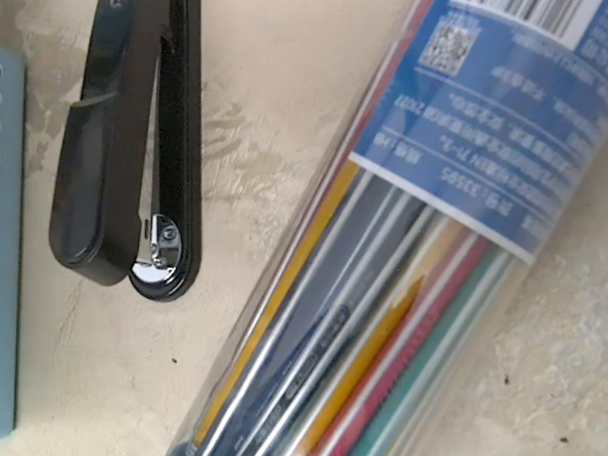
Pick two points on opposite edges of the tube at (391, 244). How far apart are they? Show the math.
Actual span ≈ 6.3 cm
Edge pixels: (306, 196), (494, 302)
Span in the image = √((494 - 306)² + (302 - 196)²) = 216 px
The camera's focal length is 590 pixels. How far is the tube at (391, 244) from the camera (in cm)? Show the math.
Distance from the camera = focal length × actual span / span in the image = 590 × 6.3 / 216 = 17.2 cm
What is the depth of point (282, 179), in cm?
24.5
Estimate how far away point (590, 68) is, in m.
0.14
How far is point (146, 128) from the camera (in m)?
0.24
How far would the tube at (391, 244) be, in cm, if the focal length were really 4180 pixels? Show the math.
Distance from the camera = focal length × actual span / span in the image = 4180 × 6.3 / 216 = 121.9 cm
